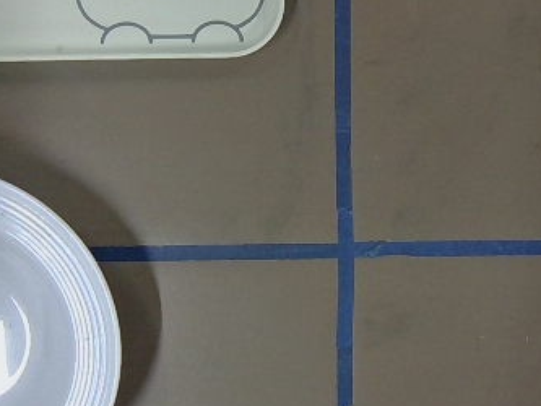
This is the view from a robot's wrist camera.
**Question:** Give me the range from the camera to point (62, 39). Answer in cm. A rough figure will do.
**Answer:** 48

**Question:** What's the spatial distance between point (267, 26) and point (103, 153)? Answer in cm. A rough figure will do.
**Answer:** 13

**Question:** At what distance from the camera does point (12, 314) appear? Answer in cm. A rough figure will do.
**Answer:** 50

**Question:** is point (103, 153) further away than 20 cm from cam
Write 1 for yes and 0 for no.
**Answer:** 1

